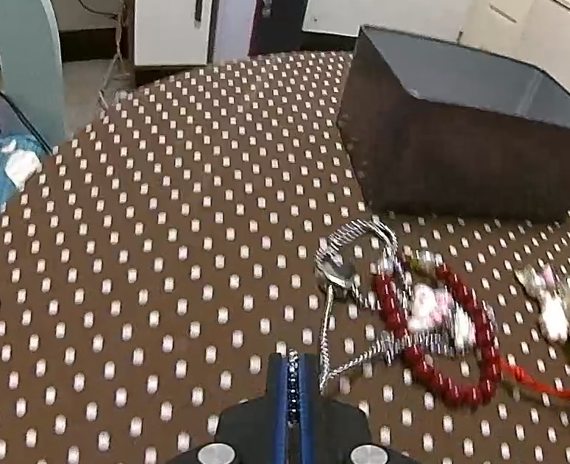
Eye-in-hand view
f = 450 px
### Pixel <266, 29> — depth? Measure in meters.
Estimated at 1.581 meters.

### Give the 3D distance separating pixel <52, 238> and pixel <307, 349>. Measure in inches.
Roughly 4.7 inches.

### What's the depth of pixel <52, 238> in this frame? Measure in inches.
7.1 inches, roughly.

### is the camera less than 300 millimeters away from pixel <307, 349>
yes

